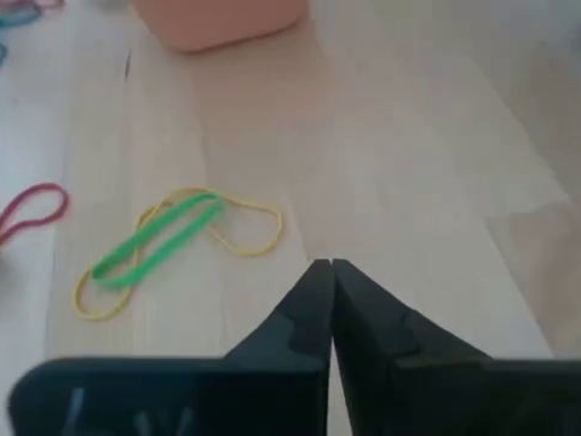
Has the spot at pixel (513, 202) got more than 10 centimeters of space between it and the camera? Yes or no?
Yes.
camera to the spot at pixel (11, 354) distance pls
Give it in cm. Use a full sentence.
In this image, the depth of the spot at pixel (11, 354) is roughly 20.0 centimeters.
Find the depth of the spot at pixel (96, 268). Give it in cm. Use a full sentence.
The camera is separated from the spot at pixel (96, 268) by 21.4 centimeters.
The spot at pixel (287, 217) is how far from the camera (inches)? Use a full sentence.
The estimated depth of the spot at pixel (287, 217) from the camera is 8.6 inches.
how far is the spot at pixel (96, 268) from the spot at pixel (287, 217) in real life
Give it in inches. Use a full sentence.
The direct distance between the spot at pixel (287, 217) and the spot at pixel (96, 268) works out to 4.2 inches.
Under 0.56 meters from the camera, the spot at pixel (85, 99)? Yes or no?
Yes.
